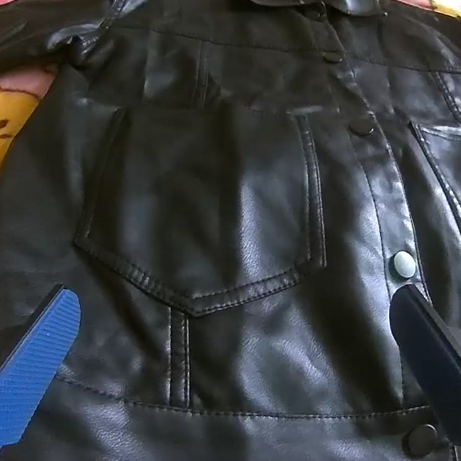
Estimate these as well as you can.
<question>width of the pocket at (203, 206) more than 200mm?</question>
<answer>No</answer>
<question>what's the camera-frame offset from the jacket at (248, 153) to the pocket at (203, 206) (left/right, up/down, forward/back)? Use millimetres.</question>
<answer>25mm left / 31mm down / 28mm back</answer>
